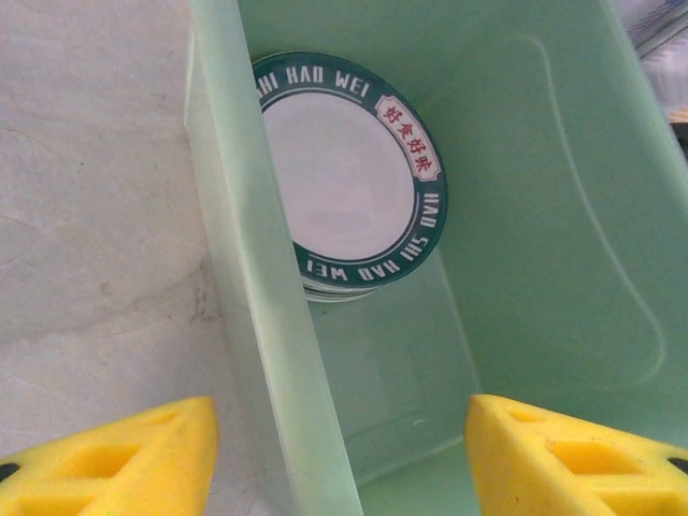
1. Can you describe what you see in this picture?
Two yellow gripper fingers are held over a light green plastic bin containing a stack of white plates with dark green lettered rims, next to a pale marbled surface.
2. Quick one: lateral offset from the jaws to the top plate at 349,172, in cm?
0.9cm to the right
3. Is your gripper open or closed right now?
Your gripper is open, with a wide gap between its two fingers.
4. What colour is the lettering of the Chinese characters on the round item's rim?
Red
